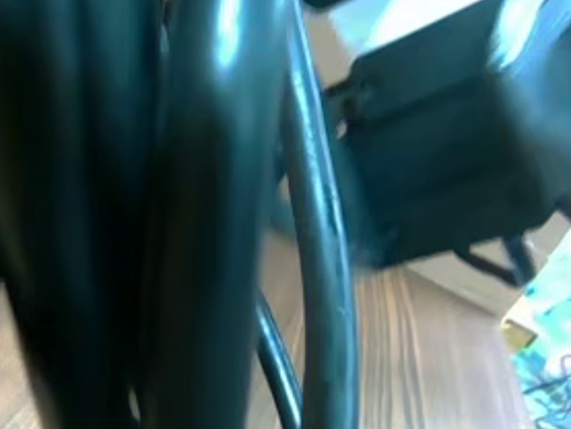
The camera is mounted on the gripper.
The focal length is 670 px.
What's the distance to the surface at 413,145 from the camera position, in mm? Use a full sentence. The camera is separated from the surface at 413,145 by 207 millimeters.
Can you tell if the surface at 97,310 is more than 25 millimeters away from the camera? yes
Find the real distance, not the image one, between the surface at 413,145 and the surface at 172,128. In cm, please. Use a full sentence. Taking depth into account, the surface at 413,145 and the surface at 172,128 are 15.7 centimeters apart.
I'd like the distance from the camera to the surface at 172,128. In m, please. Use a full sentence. The distance between the lens and the surface at 172,128 is 0.057 meters.
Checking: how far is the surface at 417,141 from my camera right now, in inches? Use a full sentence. From the viewpoint of this photo, the surface at 417,141 is 8.1 inches away.
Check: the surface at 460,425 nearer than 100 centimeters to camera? yes
